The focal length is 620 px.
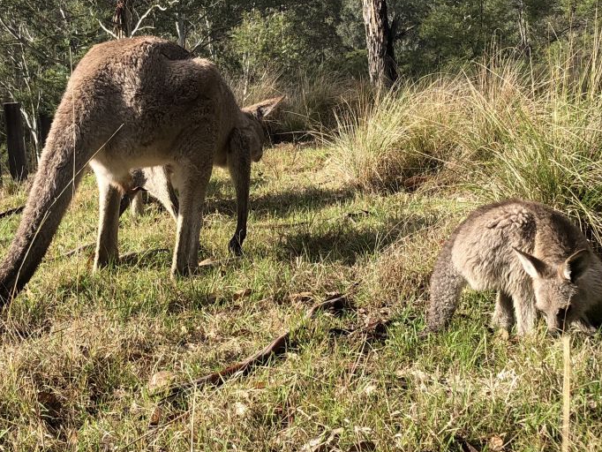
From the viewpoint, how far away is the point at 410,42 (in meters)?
42.7

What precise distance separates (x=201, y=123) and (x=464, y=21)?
30.9 metres

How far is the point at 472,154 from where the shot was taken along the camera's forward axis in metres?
5.21

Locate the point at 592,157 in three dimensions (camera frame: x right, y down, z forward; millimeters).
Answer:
(1888, -443, 4071)

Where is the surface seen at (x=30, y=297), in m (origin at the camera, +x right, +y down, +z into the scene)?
(-1.70, 0.45, 3.81)

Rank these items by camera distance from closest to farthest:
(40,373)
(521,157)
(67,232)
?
(40,373), (521,157), (67,232)

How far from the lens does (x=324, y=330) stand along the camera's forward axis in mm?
3227

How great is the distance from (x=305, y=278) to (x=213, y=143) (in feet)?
4.23

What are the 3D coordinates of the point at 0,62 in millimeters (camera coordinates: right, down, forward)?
(-13216, -7202, 26677)

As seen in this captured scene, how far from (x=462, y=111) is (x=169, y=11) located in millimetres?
13505

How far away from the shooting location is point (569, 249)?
306cm

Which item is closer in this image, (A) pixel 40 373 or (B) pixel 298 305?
(A) pixel 40 373

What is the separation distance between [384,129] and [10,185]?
5487 millimetres

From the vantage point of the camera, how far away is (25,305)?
3.61 metres

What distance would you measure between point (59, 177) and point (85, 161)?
211 millimetres

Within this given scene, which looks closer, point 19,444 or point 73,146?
point 19,444

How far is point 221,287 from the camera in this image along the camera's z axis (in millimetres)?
3990

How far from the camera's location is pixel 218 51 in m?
25.2

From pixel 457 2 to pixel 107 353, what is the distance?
116 ft

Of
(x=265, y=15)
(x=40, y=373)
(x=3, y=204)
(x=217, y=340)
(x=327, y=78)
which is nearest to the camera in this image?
(x=40, y=373)

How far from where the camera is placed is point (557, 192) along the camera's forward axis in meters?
3.99

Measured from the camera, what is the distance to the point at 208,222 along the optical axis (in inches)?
235

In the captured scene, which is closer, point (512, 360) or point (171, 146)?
point (512, 360)
